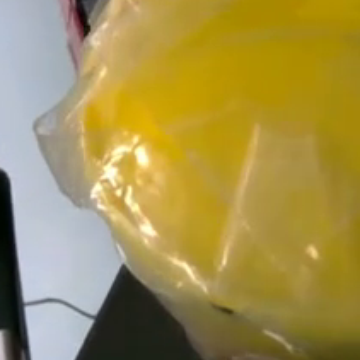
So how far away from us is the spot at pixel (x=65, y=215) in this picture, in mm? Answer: That's 1614 millimeters.
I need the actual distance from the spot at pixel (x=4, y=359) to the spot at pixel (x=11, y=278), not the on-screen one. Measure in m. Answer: Around 0.081 meters, point to point.
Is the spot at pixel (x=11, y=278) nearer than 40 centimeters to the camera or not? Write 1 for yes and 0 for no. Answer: 0
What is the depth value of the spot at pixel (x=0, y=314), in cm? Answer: Depth: 55.0 centimeters.
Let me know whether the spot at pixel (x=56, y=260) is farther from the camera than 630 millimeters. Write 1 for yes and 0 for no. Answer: 1
